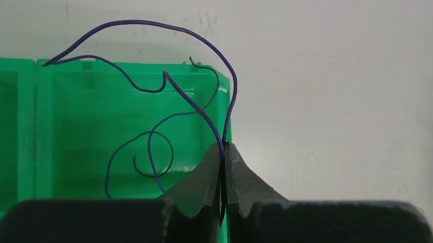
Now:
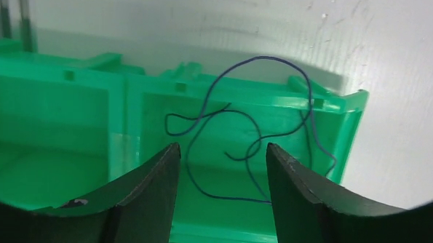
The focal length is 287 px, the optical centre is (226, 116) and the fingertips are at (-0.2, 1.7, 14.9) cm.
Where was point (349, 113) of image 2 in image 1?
[221, 91]
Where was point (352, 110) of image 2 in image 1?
[222, 88]
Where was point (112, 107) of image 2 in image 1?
[22, 86]
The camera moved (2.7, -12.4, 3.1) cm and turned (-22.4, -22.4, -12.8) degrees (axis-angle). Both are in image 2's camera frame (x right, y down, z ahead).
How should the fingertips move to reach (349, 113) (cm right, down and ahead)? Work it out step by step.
In image 1: (221, 91)
Lens distortion: small
Without the rotation = (221, 91) rotated by (22.4, 22.4, 12.8) degrees = (368, -27)
Parallax in y = -27 - 113 = -140 px
Pixels from centre = -27 - 116 = -143 px
Depth = (focal length * move down - pixels from centre * move ahead) / parallax = (287 * (-12.4) - (-143) * 3.1) / (-140) = (-3558.8 - (-443.3)) / (-140) = -3115.5 / (-140) = 22.3 cm
Right of the camera ≈ 9.7 cm
Down from the camera ≈ -0.3 cm
Offset = (right, down, depth) - fingertips = (9.7, -0.3, 22.3) - (-0.2, 1.7, 14.9) = (9.9, -2.0, 7.4) cm
Between the fingers? no
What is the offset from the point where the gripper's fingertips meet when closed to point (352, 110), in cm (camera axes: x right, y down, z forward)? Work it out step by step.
In image 1: (222, 88)
Lens distortion: small
Without the rotation = (222, 88) rotated by (22.4, 22.4, 12.8) degrees = (371, -31)
Parallax in y = -31 - 110 = -141 px
Pixels from centre = -31 - 116 = -147 px
Depth = (focal length * move down - pixels from centre * move ahead) / parallax = (287 * (-12.4) - (-147) * 3.1) / (-141) = (-3558.8 - (-455.7)) / (-141) = -3103.1 / (-141) = 22.0 cm
Right of the camera = (x - centre x) * depth / focal length = (352 - 226) * 22.0 / 287 = 9.7 cm
Down from the camera = (y - centre y) * depth / focal length = (110 - 116) * 22.0 / 287 = -0.5 cm
Offset = (right, down, depth) - fingertips = (9.7, -0.5, 22.0) - (-0.2, 1.7, 14.9) = (9.9, -2.2, 7.1) cm
Between the fingers? no
